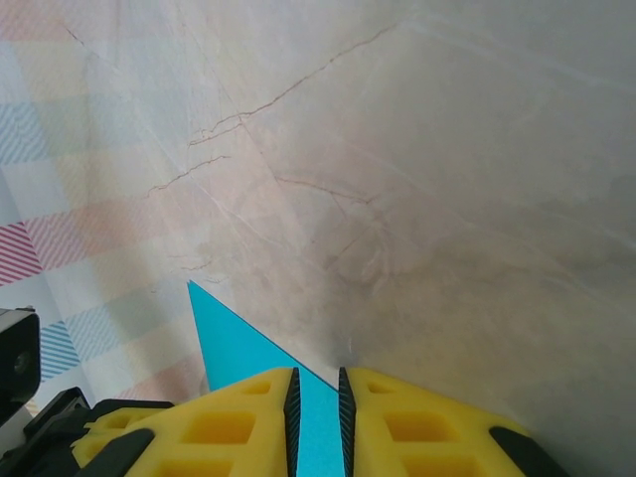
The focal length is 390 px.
Prompt: Work out how far left or right the paper at (238, 348) is from the claw. Answer in mm. Return JSON. Positive means left.
Response: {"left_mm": 28}

